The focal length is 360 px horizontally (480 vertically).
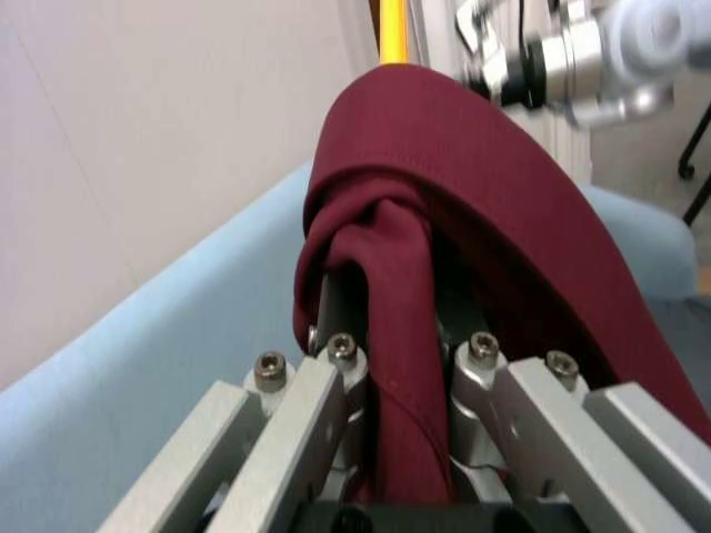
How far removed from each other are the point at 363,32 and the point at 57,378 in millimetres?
1026

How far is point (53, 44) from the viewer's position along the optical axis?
0.560 metres

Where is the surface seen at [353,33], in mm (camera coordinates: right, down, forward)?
(6, -534, 1097)

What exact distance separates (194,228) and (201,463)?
2.382ft

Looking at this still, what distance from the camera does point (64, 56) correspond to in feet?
1.870

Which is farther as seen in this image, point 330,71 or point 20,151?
point 330,71

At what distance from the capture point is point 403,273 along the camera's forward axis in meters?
0.101

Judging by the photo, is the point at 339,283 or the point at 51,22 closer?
the point at 339,283

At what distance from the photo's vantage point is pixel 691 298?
0.643 metres

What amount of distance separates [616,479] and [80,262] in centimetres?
72.4

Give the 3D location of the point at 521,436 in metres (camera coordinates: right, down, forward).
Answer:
(0.038, 0.028, 0.080)

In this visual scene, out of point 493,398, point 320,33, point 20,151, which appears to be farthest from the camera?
point 320,33

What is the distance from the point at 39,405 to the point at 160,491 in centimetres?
57.6

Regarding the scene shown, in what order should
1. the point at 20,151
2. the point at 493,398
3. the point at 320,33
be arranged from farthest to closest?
the point at 320,33, the point at 20,151, the point at 493,398

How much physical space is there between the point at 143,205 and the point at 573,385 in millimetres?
725

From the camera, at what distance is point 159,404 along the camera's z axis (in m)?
0.541

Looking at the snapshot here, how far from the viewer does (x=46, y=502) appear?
1.503 ft

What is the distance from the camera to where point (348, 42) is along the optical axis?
1.080m

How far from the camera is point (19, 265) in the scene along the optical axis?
0.534m

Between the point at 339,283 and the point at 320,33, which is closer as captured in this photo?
the point at 339,283

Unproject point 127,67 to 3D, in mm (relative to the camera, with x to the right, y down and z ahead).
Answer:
(-396, -265, 633)

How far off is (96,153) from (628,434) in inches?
29.06

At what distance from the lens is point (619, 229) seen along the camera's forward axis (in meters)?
0.681
